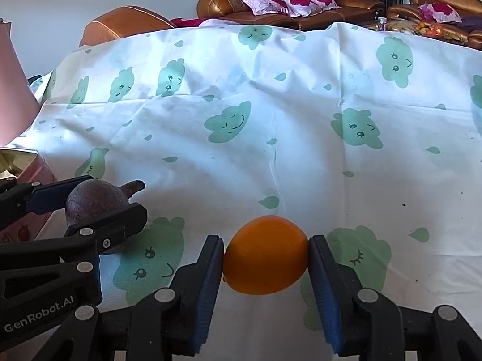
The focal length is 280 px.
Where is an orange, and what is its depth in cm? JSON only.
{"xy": [266, 256], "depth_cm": 10.9}
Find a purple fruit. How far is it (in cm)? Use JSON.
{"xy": [92, 198], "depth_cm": 13.8}
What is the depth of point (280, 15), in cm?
209.5
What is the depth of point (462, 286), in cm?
11.9
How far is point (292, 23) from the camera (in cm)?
209.3
